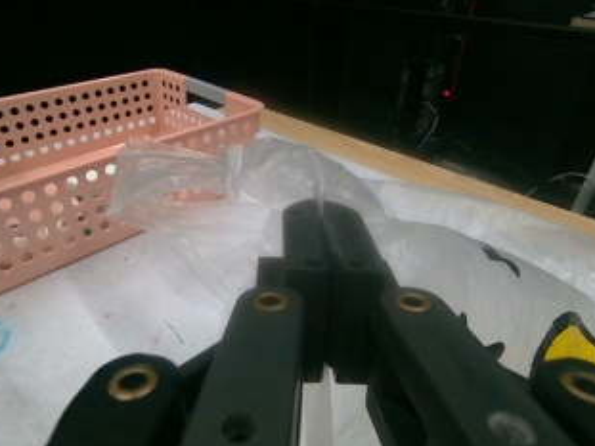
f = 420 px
Depth of the point at (366, 295) from the viewer? [centimetres] Round it.
=> Around 8 centimeters.
Depth of the point at (310, 244) from the viewer? [centimetres] Round it.
=> Around 9 centimeters.
Depth of the point at (418, 138) from the viewer? [centimetres] Round it.
=> Around 199 centimeters.
